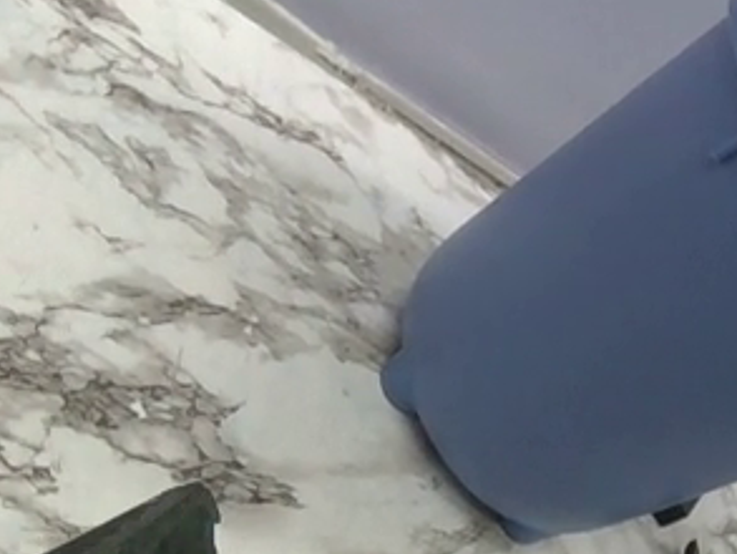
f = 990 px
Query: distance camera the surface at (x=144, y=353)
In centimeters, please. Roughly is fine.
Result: 47 centimeters
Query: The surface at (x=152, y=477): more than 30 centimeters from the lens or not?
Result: yes
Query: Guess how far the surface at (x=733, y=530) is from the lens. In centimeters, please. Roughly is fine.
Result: 79 centimeters
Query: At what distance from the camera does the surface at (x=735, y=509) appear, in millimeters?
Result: 814 millimeters
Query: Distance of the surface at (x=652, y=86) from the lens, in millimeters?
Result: 486 millimeters
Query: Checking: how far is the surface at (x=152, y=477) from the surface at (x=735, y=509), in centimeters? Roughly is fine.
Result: 57 centimeters
